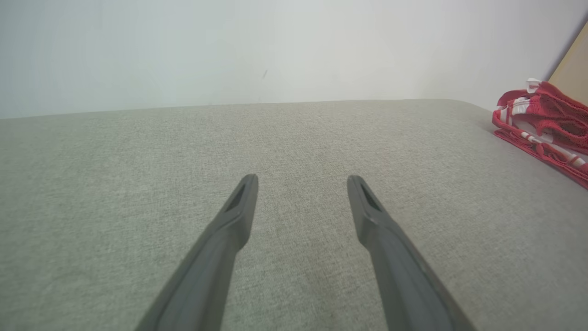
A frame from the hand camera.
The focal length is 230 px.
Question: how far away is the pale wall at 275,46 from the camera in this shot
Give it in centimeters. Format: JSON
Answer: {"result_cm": 47.6}

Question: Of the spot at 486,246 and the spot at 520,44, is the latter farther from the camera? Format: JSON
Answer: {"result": true}

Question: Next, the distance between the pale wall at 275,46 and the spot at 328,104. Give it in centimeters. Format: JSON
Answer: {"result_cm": 22.3}

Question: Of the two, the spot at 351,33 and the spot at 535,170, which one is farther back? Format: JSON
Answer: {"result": "spot at 351,33"}

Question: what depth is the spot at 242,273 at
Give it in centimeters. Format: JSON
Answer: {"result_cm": 12.2}

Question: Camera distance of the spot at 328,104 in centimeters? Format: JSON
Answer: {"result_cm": 36.0}

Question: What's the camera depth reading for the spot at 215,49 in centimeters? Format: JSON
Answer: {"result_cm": 43.8}

